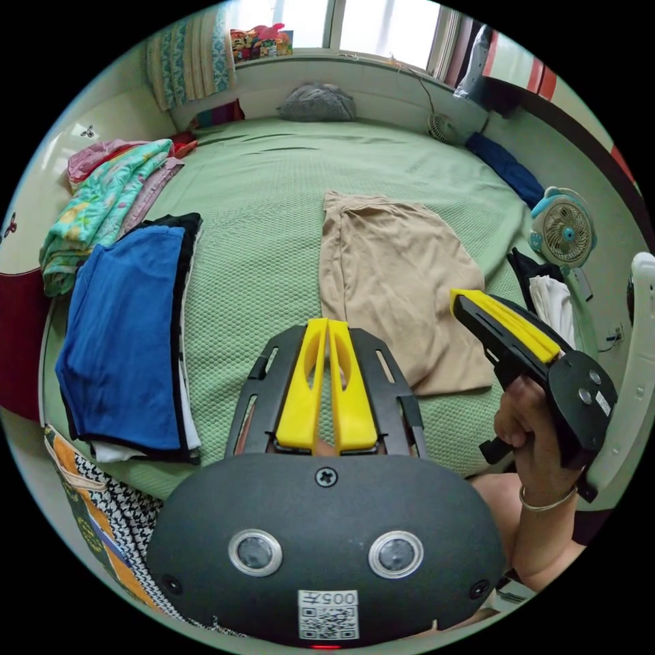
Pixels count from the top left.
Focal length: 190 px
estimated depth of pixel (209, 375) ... 8 inches
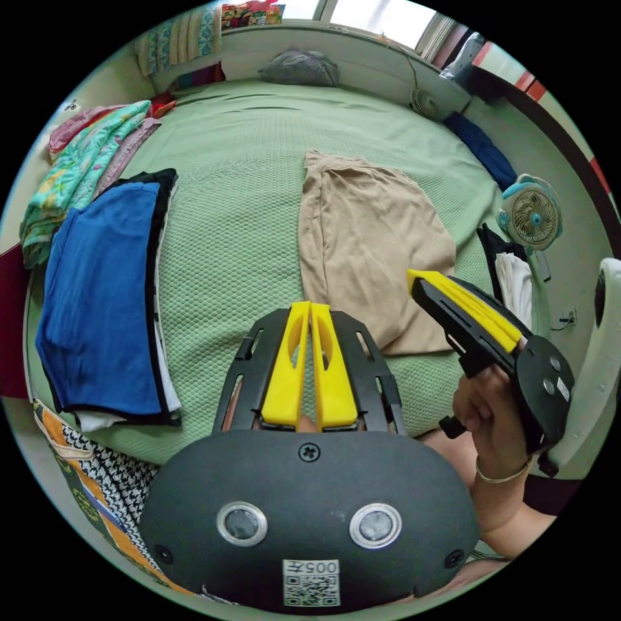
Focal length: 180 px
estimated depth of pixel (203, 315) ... 8 inches
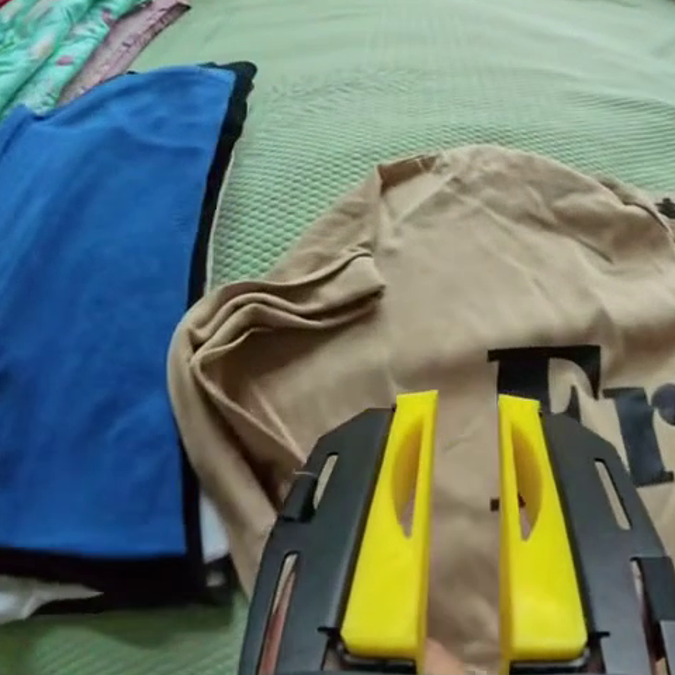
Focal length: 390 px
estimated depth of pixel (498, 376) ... 8 inches
